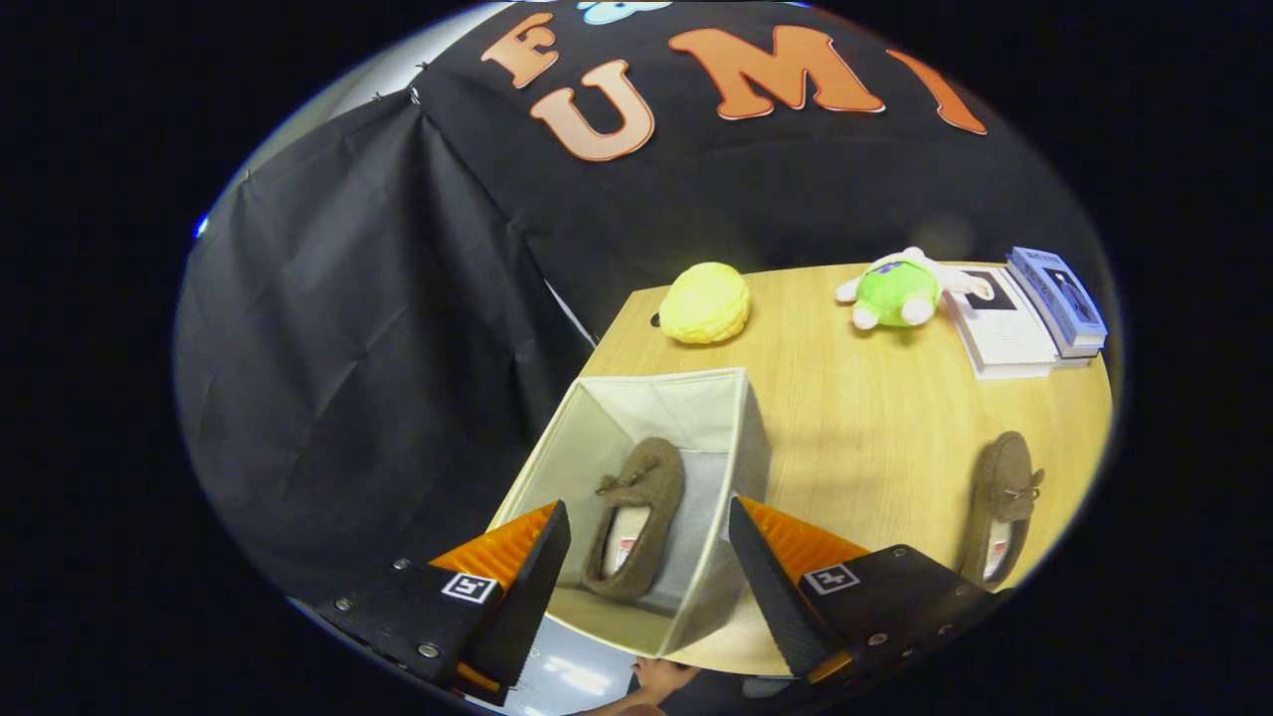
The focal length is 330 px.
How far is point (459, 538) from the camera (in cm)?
70.3
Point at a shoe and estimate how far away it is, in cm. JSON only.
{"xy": [647, 485], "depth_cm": 33.8}
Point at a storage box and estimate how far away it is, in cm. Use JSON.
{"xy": [696, 409], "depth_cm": 30.2}
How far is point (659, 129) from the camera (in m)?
0.515
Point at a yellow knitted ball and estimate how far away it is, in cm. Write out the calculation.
Pixel: (704, 309)
Endpoints: (662, 303), (749, 303)
Size in pixels = 749 - 662 = 87 px
True size ~ 14.2 cm
Distance = focal length * true size / size in pixels = 330 * 14.2 / 87 = 53.9 cm
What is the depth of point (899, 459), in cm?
26.7
